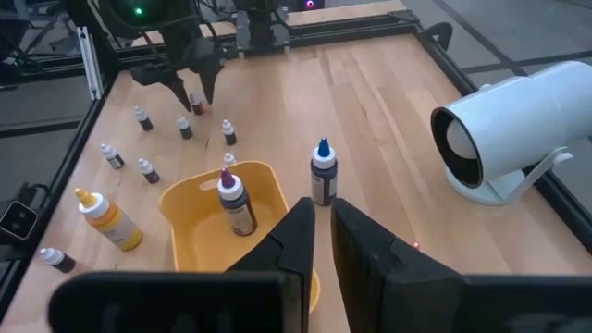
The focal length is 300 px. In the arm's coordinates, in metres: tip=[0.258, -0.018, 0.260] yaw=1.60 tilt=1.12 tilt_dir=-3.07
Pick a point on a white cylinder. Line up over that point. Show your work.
White cylinder: at (521, 117)
Spot straight below the gripper: below the image
Gap right in the image ≈ 0.218 m
Gap up in the image ≈ 0.193 m
Image right, in the arm's axes = (cos(yaw), sin(yaw)) = (cos(1.60), sin(1.60)) = (-0.029, 1.000)
Image up, in the arm's axes = (-sin(yaw), cos(yaw)) = (-1.000, -0.029)
Move = gap right * image right + gap up * image up = 0.218 * (-0.029, 1.000) + 0.193 * (-1.000, -0.029) = (-0.199, 0.212) m
Goal = tip + move = (0.258, -0.018) + (-0.199, 0.212) = (0.059, 0.194) m
Distance to move = sqrt((-0.199)^2 + 0.212^2) = 0.291 m
Already lined up (within 0.02 m)? 0.291 >= 0.02, so no
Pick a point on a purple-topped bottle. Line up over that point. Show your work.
Purple-topped bottle: at (235, 202)
Spot straight below the gripper: below the image
Gap right in the image ≈ -0.096 m
Gap up in the image ≈ 0.149 m
Image right, in the arm's axes = (cos(yaw), sin(yaw)) = (cos(1.60), sin(1.60)) = (-0.029, 1.000)
Image up, in the arm's axes = (-sin(yaw), cos(yaw)) = (-1.000, -0.029)
Move = gap right * image right + gap up * image up = -0.096 * (-0.029, 1.000) + 0.149 * (-1.000, -0.029) = (-0.146, -0.100) m
Goal = tip + move = (0.258, -0.018) + (-0.146, -0.100) = (0.112, -0.118) m
Distance to move = sqrt((-0.146)^2 + (-0.100)^2) = 0.177 m
Already lined up (within 0.02 m)? 0.177 >= 0.02, so no
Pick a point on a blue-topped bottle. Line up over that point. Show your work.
Blue-topped bottle: at (324, 162)
Spot straight below the gripper: below the image
Gap right in the image ≈ 0.010 m
Gap up in the image ≈ 0.193 m
Image right, in the arm's axes = (cos(yaw), sin(yaw)) = (cos(1.60), sin(1.60)) = (-0.029, 1.000)
Image up, in the arm's axes = (-sin(yaw), cos(yaw)) = (-1.000, -0.029)
Move = gap right * image right + gap up * image up = 0.010 * (-0.029, 1.000) + 0.193 * (-1.000, -0.029) = (-0.193, 0.004) m
Goal = tip + move = (0.258, -0.018) + (-0.193, 0.004) = (0.065, -0.014) m
Distance to move = sqrt((-0.193)^2 + 0.004^2) = 0.193 m
Already lined up (within 0.02 m)? 0.193 >= 0.02, so no
